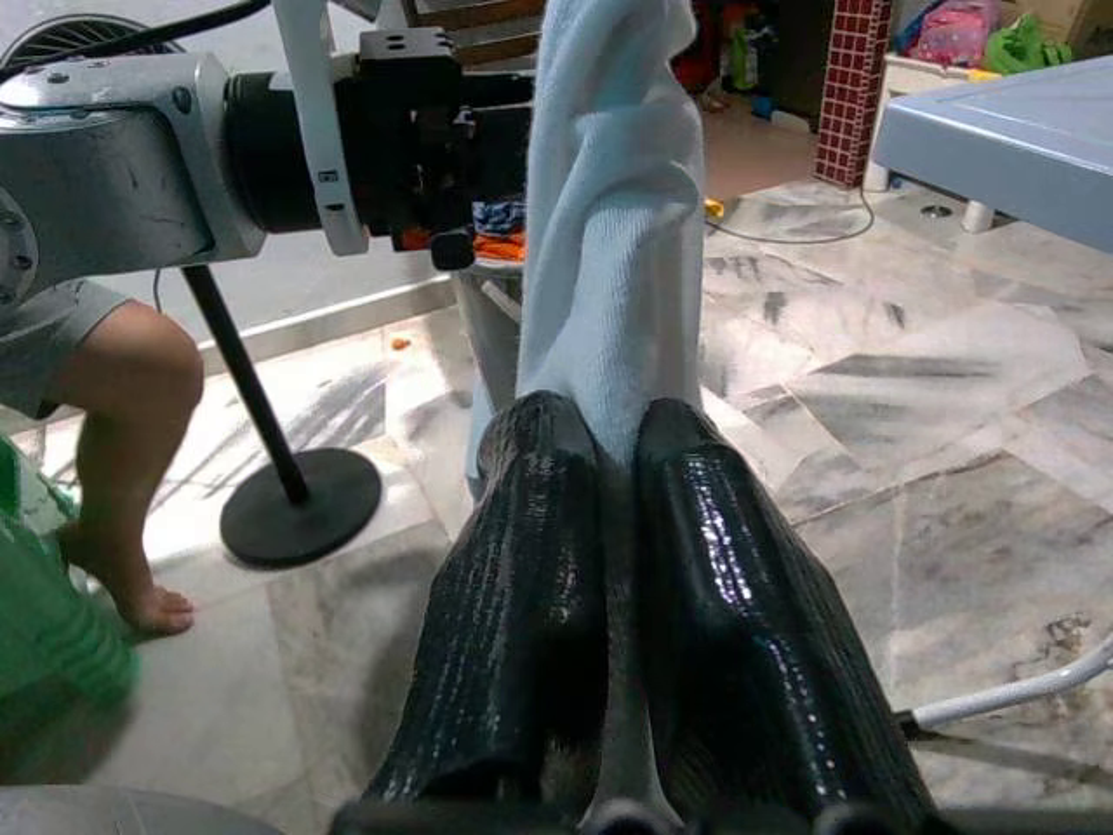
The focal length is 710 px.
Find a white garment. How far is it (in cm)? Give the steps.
Location: (616, 143)
Edges: (528, 230), (702, 235)
Apparent size = √((702 − 528)² + (235 − 230)²) = 174 px
True size ≈ 2.7 cm
Distance = focal length × true size ÷ apparent size = 710 × 2.7 ÷ 174 = 11.0 cm
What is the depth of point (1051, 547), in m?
1.098
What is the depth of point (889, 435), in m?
1.331
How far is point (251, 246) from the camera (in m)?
0.239
